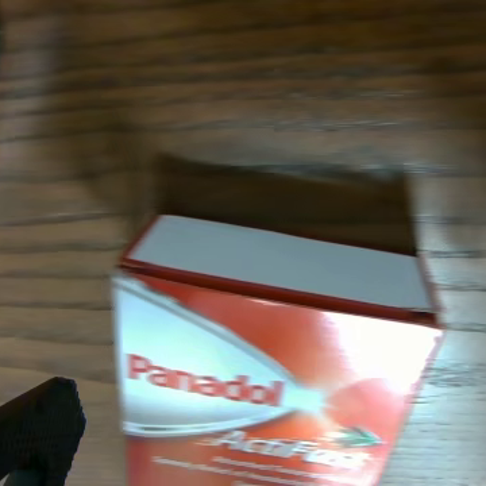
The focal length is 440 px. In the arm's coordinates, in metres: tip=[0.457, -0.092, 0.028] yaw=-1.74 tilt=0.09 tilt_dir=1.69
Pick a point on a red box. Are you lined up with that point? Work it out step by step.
Red box: at (278, 332)
Spot straight below the gripper: (276, 376)
Gap right in the picture ≈ 0.001 m
Gap up in the picture ≈ 0.013 m
Picture right, in the arm's axes = (cos(yaw), sin(yaw)) = (cos(-1.74), sin(-1.74)) = (-0.168, -0.986)
Picture up, in the arm's axes = (-sin(yaw), cos(yaw)) = (0.986, -0.168)
Move = gap right × picture right + gap up × picture up = 0.001 × (-0.168, -0.986) + 0.013 × (0.986, -0.168) = (0.013, -0.003) m
New position = tip + move = (0.457, -0.092) + (0.013, -0.003) = (0.470, -0.095) m
Length of the move = √(0.013² + (-0.003)²) = 0.013 m
Lined up (within 0.02 m)? 0.013 < 0.02, so yes
